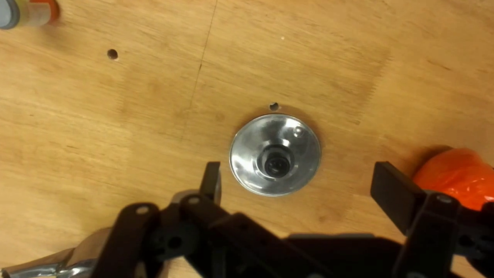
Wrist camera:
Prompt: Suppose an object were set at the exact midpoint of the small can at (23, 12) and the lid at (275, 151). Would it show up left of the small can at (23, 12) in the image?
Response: no

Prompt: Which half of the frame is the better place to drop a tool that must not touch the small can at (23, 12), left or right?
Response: right

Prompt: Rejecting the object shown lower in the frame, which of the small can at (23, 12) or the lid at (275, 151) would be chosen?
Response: the small can

